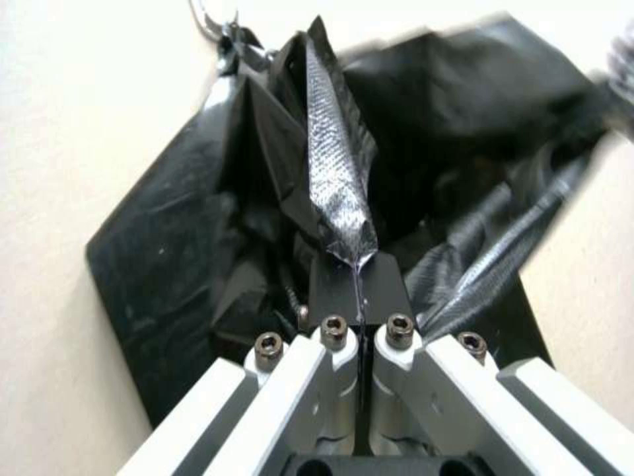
<question>How big is the depth gap between point (578, 299) and point (187, 163)?</question>
<answer>It's 21.9 cm deeper.</answer>
<question>How big is the depth gap between point (586, 206) and point (105, 291)?</question>
<answer>It's 26.1 cm deeper.</answer>
<question>How big is the depth gap between point (155, 383) and point (330, 205)?</question>
<answer>It's 7.7 cm deeper.</answer>
<question>How big is the depth gap between point (376, 77) and the trash bag at (337, 186)?</question>
<answer>It's 6.8 cm deeper.</answer>
<question>How far apart, point to point, are point (376, 77) and the trash bag at (337, 186)?</question>
<answer>Best guess: 9.5 cm.</answer>
<question>What is the true 3D distance from point (330, 205) to point (105, 291)?</question>
<answer>~16.9 cm</answer>
